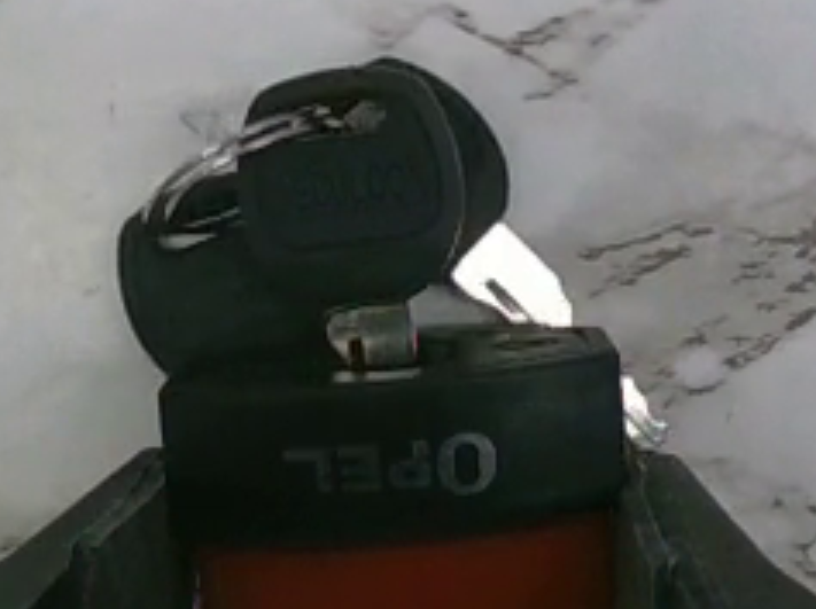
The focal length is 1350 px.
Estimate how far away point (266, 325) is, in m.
0.14
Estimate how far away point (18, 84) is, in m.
0.15
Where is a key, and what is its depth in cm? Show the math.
Location: (352, 211)
Opposite edges: (337, 71), (363, 303)
Span in pixels = √((363 - 337)² + (303 - 71)²) = 233 px
Real span ≈ 2.3 cm
Depth = focal length · real span / span in pixels = 1350 · 2.3 / 233 = 13.3 cm
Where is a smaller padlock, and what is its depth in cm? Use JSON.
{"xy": [397, 531], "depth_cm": 12.9}
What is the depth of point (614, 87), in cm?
15.5
